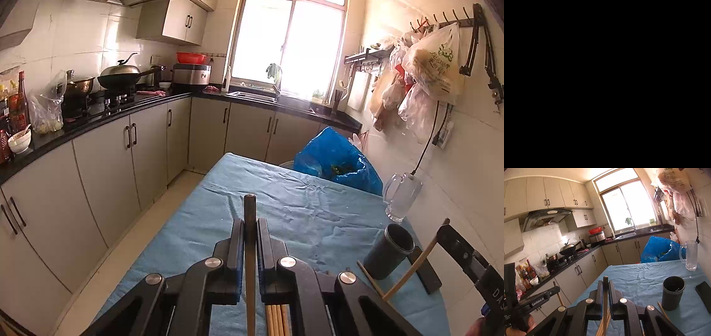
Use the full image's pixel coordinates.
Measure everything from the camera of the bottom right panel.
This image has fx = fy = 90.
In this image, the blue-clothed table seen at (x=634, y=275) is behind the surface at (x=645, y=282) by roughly 9.8 centimetres.
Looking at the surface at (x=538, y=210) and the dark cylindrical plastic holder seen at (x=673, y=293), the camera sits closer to the dark cylindrical plastic holder seen at (x=673, y=293).
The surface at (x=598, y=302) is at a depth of 7.2 centimetres.
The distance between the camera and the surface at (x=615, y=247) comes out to 169.0 centimetres.
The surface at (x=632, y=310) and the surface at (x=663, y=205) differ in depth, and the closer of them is the surface at (x=632, y=310).
